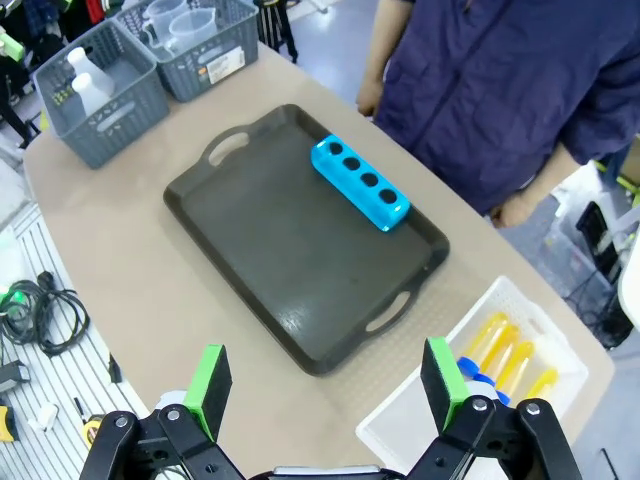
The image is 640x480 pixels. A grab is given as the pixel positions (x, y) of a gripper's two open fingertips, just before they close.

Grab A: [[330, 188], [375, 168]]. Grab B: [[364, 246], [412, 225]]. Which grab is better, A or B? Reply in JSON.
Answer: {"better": "A", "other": "misses"}

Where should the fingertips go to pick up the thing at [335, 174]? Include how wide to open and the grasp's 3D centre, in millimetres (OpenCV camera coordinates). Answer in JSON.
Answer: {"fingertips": [[335, 197], [378, 167]], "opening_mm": 89, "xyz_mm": [58, -100, 554]}

